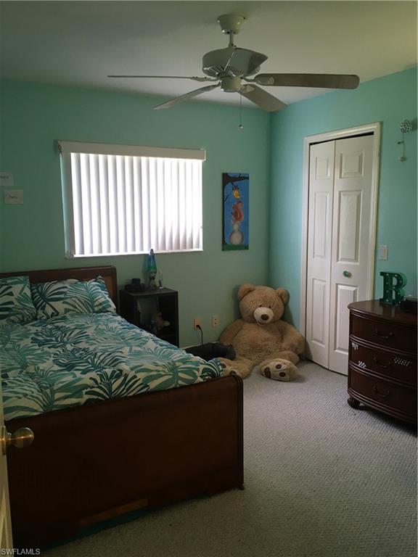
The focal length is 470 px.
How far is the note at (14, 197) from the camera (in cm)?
369.4
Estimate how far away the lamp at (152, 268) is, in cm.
420.0
